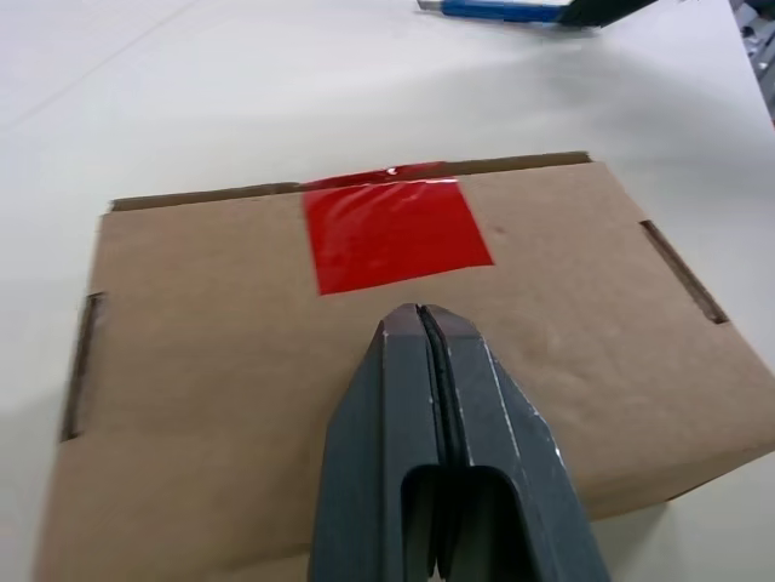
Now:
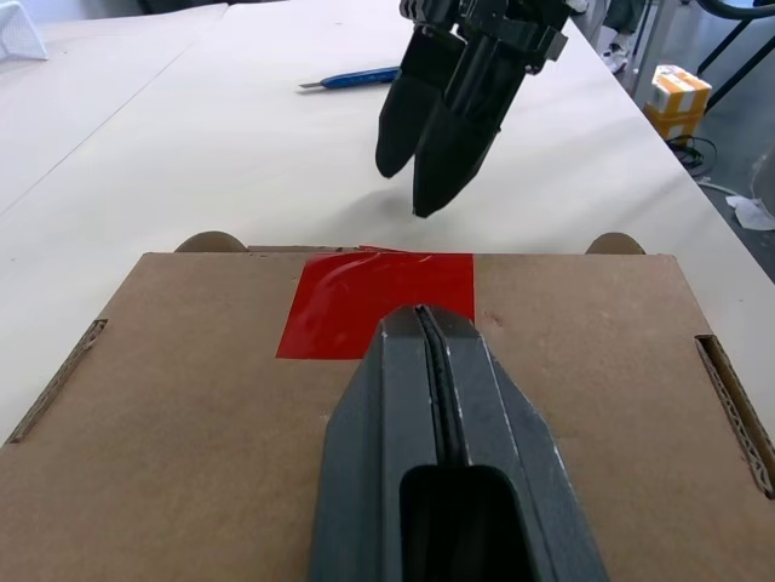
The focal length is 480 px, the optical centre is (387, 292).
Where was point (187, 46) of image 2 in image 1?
out of view
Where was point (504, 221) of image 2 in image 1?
hidden
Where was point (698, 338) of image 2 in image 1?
on the gripper
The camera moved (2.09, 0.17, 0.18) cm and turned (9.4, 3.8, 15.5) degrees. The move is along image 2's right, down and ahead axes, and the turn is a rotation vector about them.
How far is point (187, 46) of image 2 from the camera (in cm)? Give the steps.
In image 1: out of view, so can't triangulate
Depth ≈ 52.1 cm
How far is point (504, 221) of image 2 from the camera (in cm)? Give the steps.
In image 1: hidden, so can't triangulate
Depth ≈ 24.7 cm
